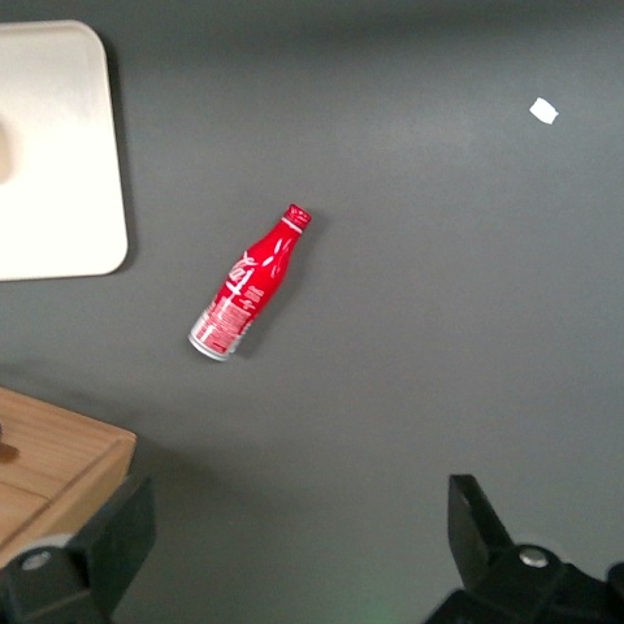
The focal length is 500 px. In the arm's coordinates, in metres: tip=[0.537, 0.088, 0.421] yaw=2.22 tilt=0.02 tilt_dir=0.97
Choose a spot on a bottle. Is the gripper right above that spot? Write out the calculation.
Bottle: pixel (256, 276)
Going straight down, the gripper lands at: (318, 304)
Gap right in the image: about -0.063 m
Gap up in the image: about 0.038 m
Image right, in the arm's axes = (cos(yaw), sin(yaw)) = (cos(2.22), sin(2.22)) = (-0.605, 0.797)
Image up, in the arm's axes = (-sin(yaw), cos(yaw)) = (-0.797, -0.605)
Move = gap right * image right + gap up * image up = -0.063 * (-0.605, 0.797) + 0.038 * (-0.797, -0.605) = (0.008, -0.073) m
New position = tip + move = (0.537, 0.088) + (0.008, -0.073) = (0.545, 0.015) m
Length of the move = sqrt(0.008^2 + (-0.073)^2) = 0.073 m
Lined up (within 0.02 m)? 0.073 >= 0.02, so no
